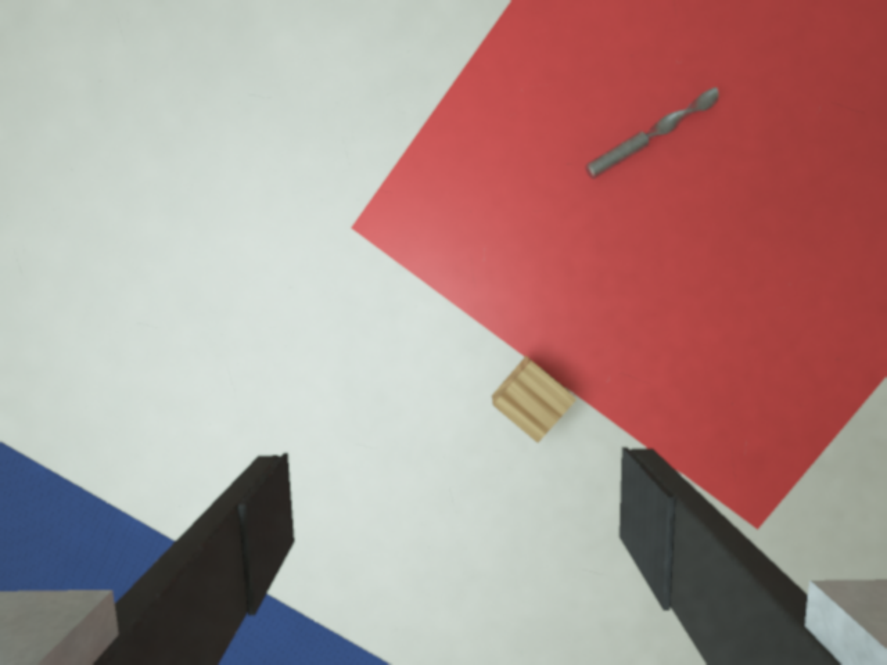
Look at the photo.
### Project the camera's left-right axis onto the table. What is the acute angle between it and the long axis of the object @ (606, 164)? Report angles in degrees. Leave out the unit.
31

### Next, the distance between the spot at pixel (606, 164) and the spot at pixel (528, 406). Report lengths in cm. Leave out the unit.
17

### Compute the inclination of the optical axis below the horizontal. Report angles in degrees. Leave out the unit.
85

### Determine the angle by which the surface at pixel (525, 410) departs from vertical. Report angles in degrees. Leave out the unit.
90

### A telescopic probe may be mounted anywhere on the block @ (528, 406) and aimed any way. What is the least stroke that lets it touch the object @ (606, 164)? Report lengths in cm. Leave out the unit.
13

